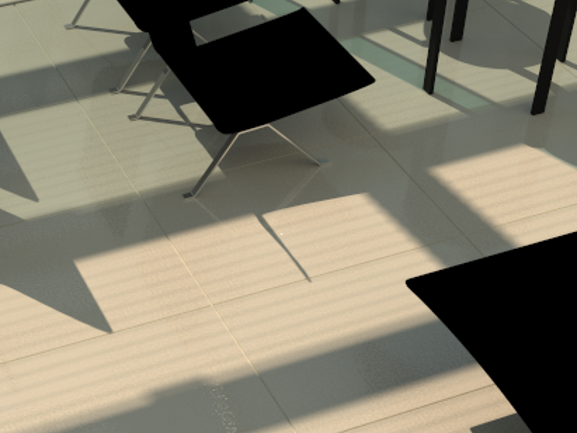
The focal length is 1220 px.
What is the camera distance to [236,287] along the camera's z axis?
4933 mm

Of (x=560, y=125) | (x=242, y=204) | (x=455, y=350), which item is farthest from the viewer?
(x=560, y=125)

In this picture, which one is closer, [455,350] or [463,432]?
[463,432]

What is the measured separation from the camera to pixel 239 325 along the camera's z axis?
475cm

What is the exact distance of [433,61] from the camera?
6055 mm

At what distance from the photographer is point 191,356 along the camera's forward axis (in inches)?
181

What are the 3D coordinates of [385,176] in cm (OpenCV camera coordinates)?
(42, -16, 559)

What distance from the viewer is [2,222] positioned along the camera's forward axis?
5.23 metres

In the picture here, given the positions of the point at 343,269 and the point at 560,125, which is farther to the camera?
the point at 560,125

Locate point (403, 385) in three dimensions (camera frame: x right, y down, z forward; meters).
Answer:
(0.42, 0.61, 4.51)

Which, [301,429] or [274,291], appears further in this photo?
[274,291]

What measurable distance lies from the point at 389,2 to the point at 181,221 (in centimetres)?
217

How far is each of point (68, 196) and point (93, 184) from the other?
5.3 inches

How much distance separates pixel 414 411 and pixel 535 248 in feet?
2.30

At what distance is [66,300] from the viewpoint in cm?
483

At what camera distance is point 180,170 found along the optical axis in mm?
5578

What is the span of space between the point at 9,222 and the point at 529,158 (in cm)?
232

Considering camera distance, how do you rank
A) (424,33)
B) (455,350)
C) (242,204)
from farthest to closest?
(424,33) > (242,204) > (455,350)

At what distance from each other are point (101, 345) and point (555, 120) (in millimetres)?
2525

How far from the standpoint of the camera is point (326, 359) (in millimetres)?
4609

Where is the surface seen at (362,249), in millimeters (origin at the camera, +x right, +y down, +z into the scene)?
(303, 140, 5161)

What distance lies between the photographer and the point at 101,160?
5.62 meters

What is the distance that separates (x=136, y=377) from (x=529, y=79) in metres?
2.75
